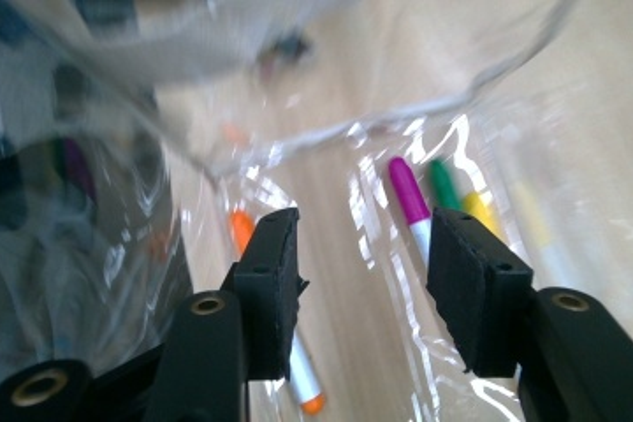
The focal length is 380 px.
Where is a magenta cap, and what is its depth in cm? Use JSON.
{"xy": [415, 211], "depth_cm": 25.2}
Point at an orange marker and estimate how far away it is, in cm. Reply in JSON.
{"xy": [305, 384], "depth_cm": 22.7}
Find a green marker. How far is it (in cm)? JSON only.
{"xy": [447, 197], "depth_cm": 25.0}
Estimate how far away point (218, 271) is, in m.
0.25
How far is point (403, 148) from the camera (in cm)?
27.1
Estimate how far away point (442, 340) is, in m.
0.25
